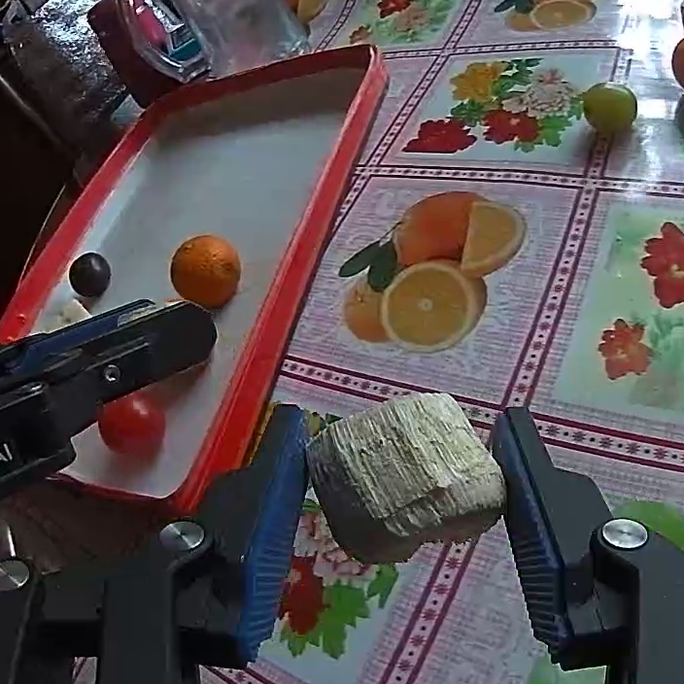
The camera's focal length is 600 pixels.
Coming at the white chunk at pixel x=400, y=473 from the same side as the green fruit at pixel x=611, y=109: is that the right or left in the camera image?
Answer:
Right
If a waterline drawn on the image rose steadily from its bottom edge, which of the orange at pixel x=206, y=267 or the red tomato at pixel x=130, y=425 would it reach first?
Answer:
The red tomato
If the green fruit at pixel x=611, y=109 drifted to the right in the image and the white chunk didn't move, would the two get closer horizontally?
Answer:
No
A scan reads the image's pixels row by row starting from the bottom. Which does it reach first, the orange at pixel x=206, y=267 or the white chunk?
Answer:
The white chunk
